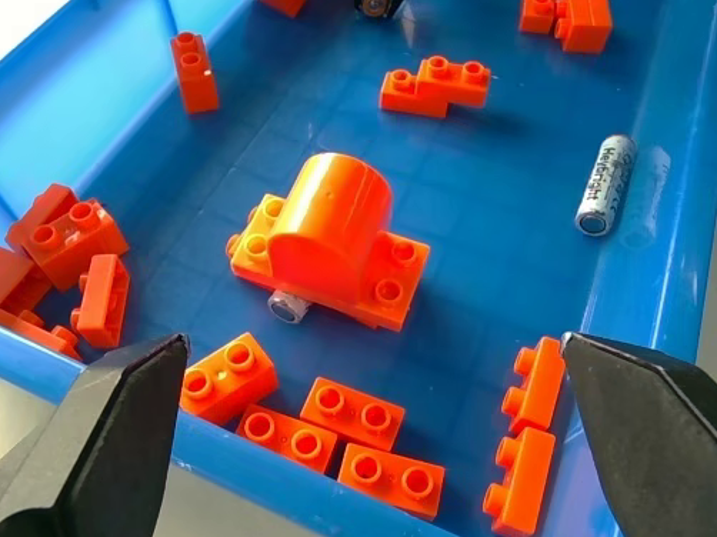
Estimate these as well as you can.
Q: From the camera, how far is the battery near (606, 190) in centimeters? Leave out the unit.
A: 19.0
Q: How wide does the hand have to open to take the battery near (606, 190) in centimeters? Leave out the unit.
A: 1.3
